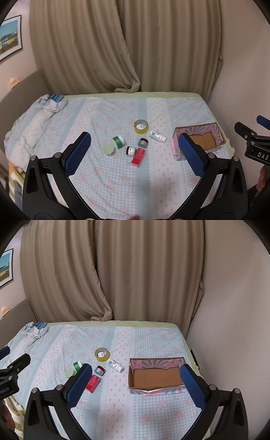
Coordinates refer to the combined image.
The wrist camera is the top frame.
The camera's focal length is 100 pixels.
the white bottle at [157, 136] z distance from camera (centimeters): 60.6
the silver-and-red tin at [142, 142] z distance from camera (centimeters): 56.9
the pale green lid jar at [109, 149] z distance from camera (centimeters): 56.1
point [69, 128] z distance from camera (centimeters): 70.0
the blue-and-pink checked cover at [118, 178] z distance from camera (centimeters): 43.6
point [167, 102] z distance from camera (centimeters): 88.6
